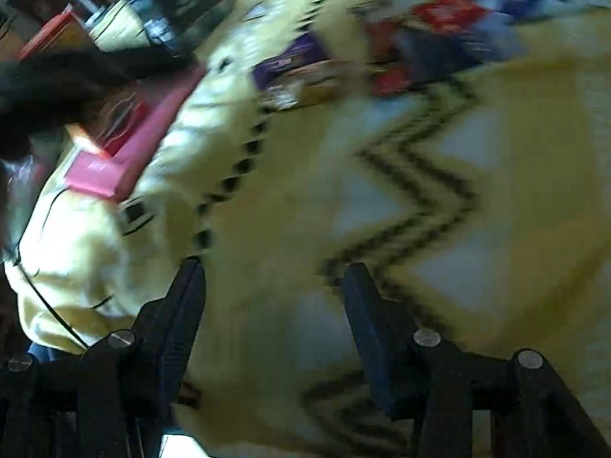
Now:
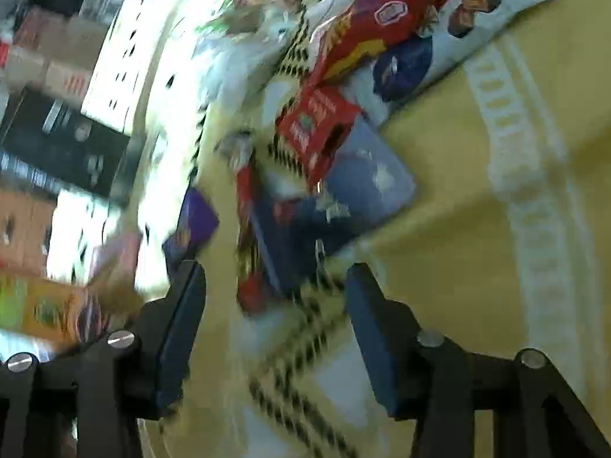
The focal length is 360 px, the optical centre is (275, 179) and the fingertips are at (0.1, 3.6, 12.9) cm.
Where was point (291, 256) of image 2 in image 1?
[427, 65]
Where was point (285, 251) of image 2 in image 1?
[422, 62]
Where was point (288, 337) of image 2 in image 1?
[409, 121]
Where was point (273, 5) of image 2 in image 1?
out of view
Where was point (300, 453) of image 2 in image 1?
[409, 207]
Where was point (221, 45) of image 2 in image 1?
out of view
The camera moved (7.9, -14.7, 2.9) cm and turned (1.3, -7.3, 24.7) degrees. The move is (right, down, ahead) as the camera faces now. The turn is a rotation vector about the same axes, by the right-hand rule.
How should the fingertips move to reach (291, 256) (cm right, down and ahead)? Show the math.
Same point in image 1: (427, 65)
Lens distortion: too large to triangulate
Depth ≈ 16.8 cm
Right of the camera = (x - centre x) * depth / focal length = (291 - 275) * 16.8 / 360 = 0.7 cm
Down from the camera = (y - centre y) * depth / focal length = (256 - 179) * 16.8 / 360 = 3.6 cm
From the fingertips = (right, down, depth) - fingertips = (0.7, 3.6, 16.8) - (0.1, 3.6, 12.9) = (0.6, 0.0, 3.9) cm
Between the fingers? no
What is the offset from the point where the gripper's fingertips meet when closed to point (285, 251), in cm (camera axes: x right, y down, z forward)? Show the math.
Same point in image 1: (422, 62)
Lens distortion: too large to triangulate
Depth ≈ 17.0 cm
Right of the camera = (x - centre x) * depth / focal length = (285 - 275) * 17.0 / 360 = 0.5 cm
Down from the camera = (y - centre y) * depth / focal length = (251 - 179) * 17.0 / 360 = 3.4 cm
From the fingertips = (right, down, depth) - fingertips = (0.5, 3.4, 17.0) - (0.1, 3.6, 12.9) = (0.4, -0.2, 4.1) cm
Between the fingers? no
